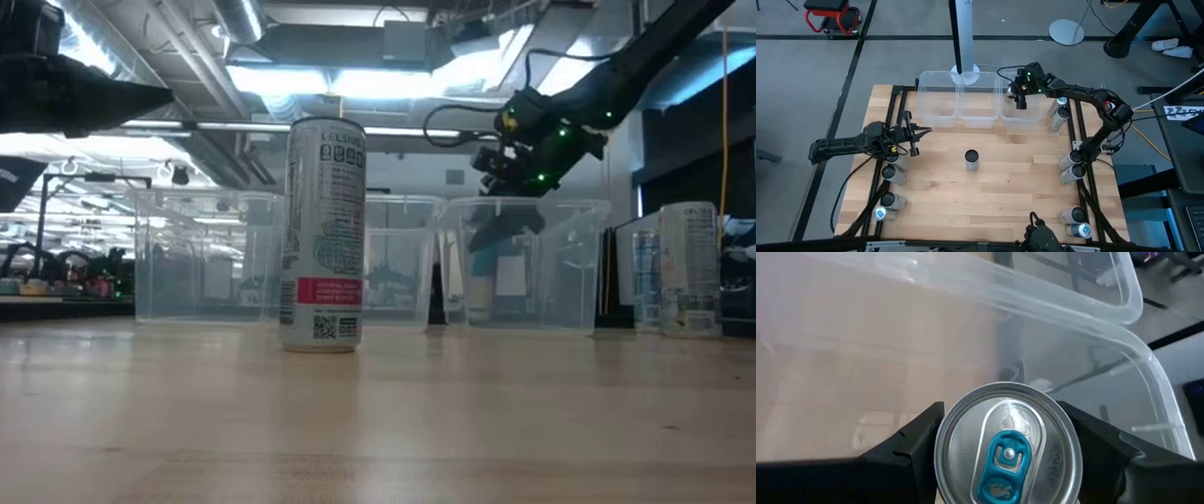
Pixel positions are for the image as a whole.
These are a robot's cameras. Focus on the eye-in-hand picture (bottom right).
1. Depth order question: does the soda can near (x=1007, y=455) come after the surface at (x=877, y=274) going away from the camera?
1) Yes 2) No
2
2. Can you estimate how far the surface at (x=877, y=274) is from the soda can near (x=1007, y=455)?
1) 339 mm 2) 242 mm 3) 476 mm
2
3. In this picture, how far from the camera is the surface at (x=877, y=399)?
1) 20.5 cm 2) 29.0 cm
1
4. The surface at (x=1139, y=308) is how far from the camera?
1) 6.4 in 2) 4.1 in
1
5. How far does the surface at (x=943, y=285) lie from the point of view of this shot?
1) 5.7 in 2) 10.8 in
2
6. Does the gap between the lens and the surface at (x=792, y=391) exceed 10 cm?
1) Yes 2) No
1
